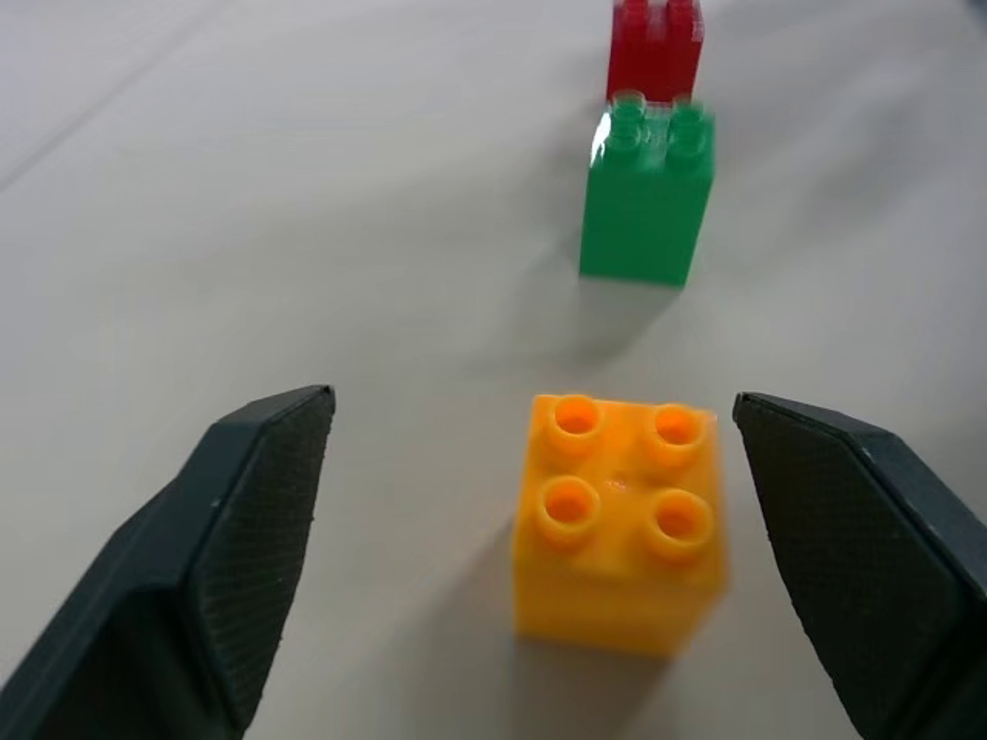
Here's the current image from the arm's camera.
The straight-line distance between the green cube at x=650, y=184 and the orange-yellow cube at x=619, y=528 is 10 centimetres.
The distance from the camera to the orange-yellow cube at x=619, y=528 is 9 centimetres.
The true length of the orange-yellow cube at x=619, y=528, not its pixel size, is 5 centimetres.
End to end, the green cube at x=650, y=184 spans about 5 centimetres.
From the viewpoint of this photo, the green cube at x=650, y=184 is 16 centimetres away.
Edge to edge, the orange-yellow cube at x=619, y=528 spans 3 centimetres.
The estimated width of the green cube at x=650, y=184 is 3 centimetres.
